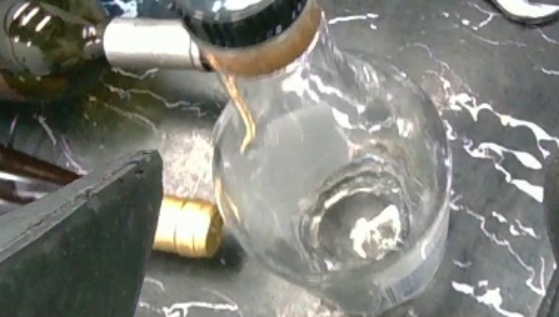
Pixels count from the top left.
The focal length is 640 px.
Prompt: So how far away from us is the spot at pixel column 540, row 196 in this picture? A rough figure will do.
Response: 34 centimetres

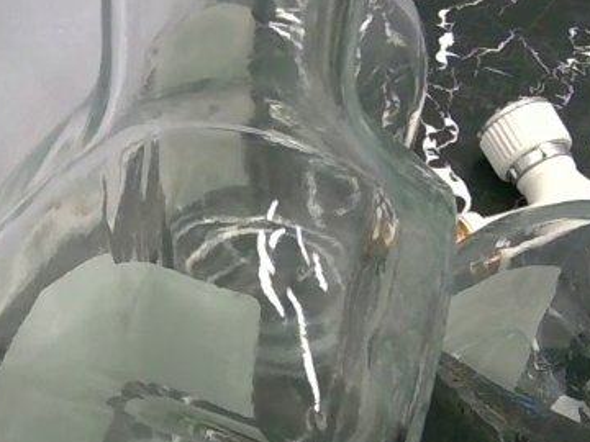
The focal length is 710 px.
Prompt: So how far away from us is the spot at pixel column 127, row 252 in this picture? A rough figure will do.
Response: 8 centimetres

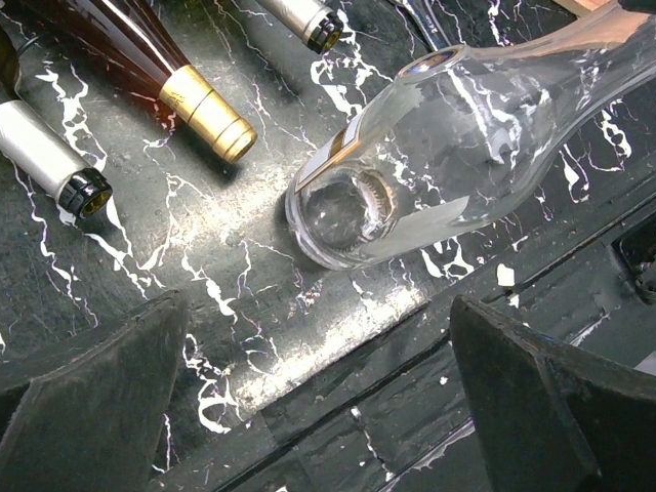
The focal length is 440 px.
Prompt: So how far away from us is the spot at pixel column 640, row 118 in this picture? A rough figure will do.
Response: 46 centimetres

